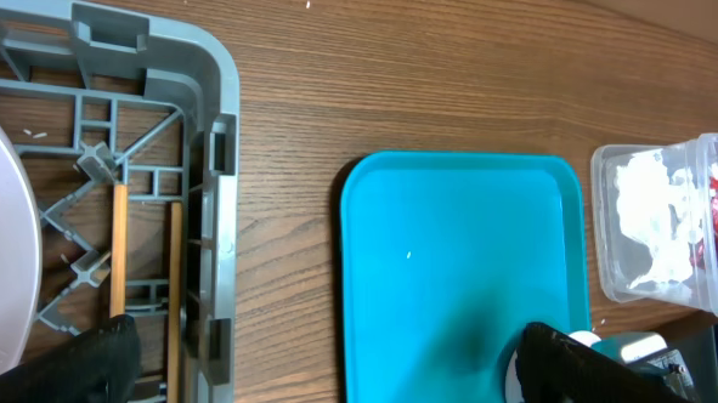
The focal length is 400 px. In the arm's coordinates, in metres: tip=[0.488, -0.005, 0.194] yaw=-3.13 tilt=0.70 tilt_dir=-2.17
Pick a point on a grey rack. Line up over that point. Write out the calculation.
Grey rack: at (123, 44)
Going straight down, the gripper lands at: (236, 287)
Error right in the picture ≈ -0.054 m
Error up in the picture ≈ 0.116 m
Picture right, in the arm's axes = (cos(yaw), sin(yaw)) = (cos(-3.13), sin(-3.13)) = (-1.000, -0.012)
Picture up, in the arm's axes = (-sin(yaw), cos(yaw)) = (0.012, -1.000)
Move = error right × picture right + error up × picture up = -0.054 × (-1.000, -0.012) + 0.116 × (0.012, -1.000) = (0.055, -0.115) m
Target = tip + move = (0.488, -0.005) + (0.055, -0.115) = (0.543, -0.120) m
Length of the move = √(0.055² + (-0.115)²) = 0.127 m
Lined up already (within 0.02 m)? 0.127 ≥ 0.02, so no
